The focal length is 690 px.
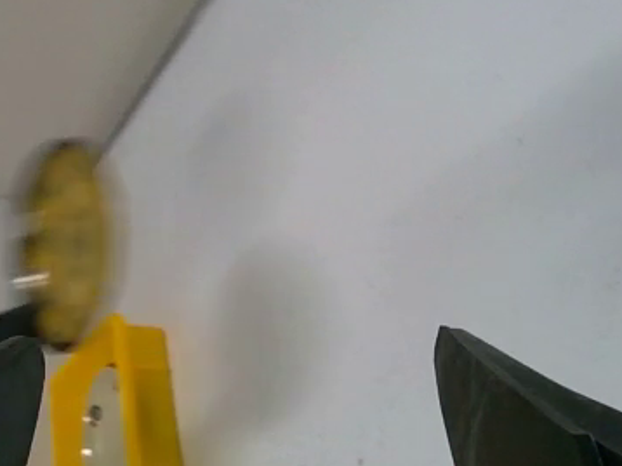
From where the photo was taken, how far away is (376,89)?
501mm

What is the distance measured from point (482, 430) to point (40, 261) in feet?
1.370

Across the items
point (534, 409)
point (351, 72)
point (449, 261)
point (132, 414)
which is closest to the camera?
point (534, 409)

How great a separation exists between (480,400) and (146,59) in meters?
0.785

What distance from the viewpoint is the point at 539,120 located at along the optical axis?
0.392 meters

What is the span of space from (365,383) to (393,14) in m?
0.260

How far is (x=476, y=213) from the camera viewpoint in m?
0.419

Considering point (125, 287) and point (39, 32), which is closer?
point (39, 32)

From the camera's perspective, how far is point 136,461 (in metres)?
0.645

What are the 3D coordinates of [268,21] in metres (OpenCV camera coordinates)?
(-0.039, -0.191, 0.627)

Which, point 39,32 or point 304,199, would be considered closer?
point 304,199

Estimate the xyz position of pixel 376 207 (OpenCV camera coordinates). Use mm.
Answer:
(45, -17, 489)

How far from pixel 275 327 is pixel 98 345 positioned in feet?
0.952

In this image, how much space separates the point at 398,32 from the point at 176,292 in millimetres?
373

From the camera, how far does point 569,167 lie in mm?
374

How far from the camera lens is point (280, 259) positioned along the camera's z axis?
575 mm

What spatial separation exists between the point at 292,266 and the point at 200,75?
0.275 meters

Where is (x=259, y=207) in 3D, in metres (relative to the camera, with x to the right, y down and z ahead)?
(-0.046, -0.022, 0.610)

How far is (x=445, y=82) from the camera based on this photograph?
0.449 meters

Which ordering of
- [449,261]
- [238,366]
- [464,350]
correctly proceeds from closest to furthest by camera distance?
1. [464,350]
2. [449,261]
3. [238,366]

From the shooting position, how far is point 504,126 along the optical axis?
40.9cm

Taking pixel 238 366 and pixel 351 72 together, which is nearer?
pixel 351 72

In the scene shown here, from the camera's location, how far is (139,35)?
79.4cm
